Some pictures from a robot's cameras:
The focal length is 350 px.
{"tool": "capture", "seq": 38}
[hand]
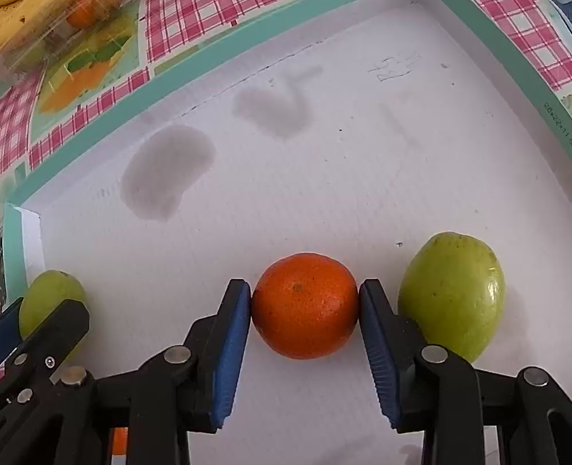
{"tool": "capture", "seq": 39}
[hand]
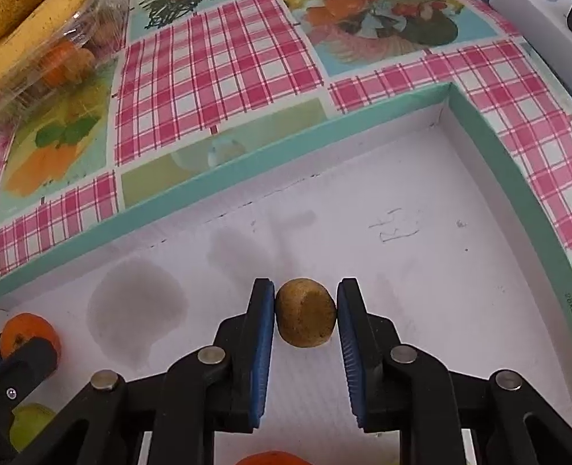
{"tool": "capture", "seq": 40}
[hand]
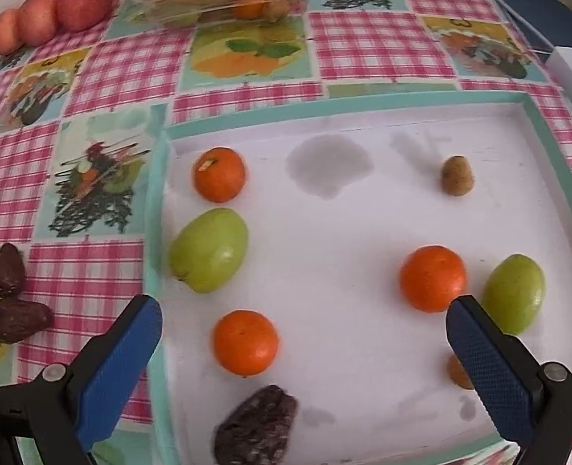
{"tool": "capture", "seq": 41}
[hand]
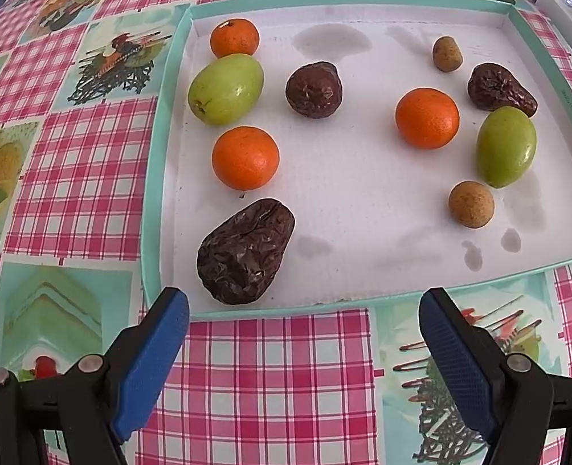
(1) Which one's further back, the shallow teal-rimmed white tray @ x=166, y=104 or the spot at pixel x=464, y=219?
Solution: shallow teal-rimmed white tray @ x=166, y=104
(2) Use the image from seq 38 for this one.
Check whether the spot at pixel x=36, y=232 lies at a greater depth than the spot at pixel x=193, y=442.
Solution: yep
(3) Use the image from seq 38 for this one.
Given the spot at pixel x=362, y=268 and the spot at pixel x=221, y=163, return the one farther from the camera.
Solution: spot at pixel x=221, y=163
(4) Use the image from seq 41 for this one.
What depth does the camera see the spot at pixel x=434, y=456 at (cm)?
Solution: 14.1
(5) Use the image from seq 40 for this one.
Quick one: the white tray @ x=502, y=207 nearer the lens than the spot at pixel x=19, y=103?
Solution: yep
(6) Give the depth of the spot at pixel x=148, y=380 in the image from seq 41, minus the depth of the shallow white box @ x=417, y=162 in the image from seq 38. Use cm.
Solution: -6.7
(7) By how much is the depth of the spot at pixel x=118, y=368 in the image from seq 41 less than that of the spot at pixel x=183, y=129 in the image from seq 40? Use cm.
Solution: 16.0
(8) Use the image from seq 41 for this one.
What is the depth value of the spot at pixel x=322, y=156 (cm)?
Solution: 20.4
